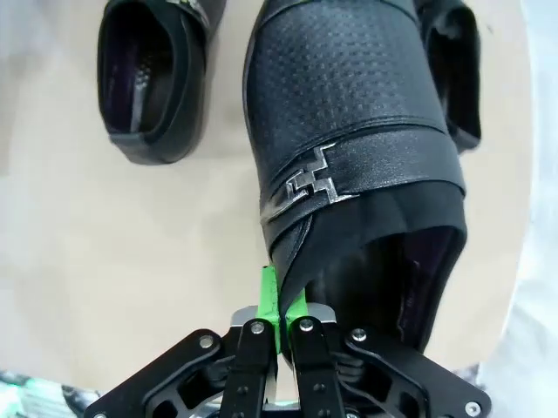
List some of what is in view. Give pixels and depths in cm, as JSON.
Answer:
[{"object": "black shoe", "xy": [349, 157], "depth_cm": 9.9}]

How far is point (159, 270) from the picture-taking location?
0.305 metres

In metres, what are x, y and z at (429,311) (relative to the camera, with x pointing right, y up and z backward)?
(0.066, -0.041, -0.124)

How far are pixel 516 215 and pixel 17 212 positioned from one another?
0.608 metres

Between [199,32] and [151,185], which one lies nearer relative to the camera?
[199,32]

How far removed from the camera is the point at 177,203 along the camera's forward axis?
0.958 ft

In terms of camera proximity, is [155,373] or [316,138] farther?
[316,138]

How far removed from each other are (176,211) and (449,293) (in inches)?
12.62

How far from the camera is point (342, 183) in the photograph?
0.099 m

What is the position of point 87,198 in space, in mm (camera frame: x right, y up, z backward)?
(-197, 19, -284)

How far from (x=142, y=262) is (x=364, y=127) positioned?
274 mm

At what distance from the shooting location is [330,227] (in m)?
0.100

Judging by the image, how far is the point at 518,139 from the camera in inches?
11.78

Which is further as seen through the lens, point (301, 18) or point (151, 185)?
point (151, 185)

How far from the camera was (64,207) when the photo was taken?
0.284 metres

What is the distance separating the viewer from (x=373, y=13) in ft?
0.346

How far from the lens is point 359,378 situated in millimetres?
93

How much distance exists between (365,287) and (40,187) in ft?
1.107
